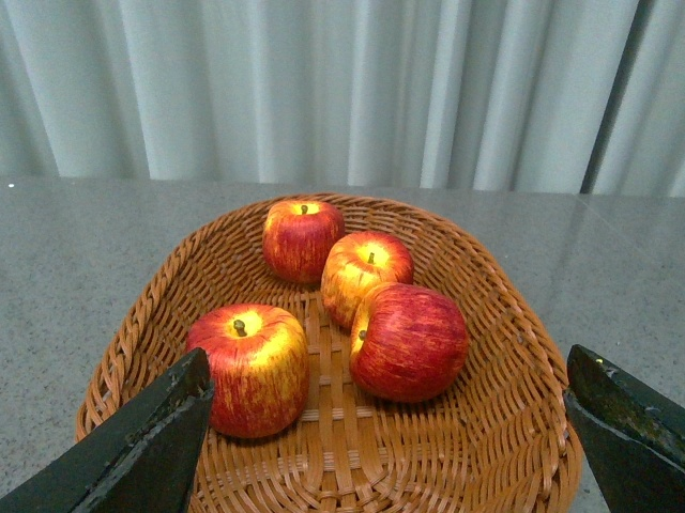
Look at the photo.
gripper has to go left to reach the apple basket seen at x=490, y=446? nope
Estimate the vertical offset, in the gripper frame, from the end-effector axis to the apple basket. 12.5 centimetres down.
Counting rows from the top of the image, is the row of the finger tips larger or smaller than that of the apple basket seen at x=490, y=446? The row number is smaller for the finger tips.
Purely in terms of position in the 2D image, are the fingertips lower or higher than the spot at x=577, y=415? The fingertips are higher in the 2D image.
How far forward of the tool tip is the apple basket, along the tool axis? About 6.7 centimetres, forward only.
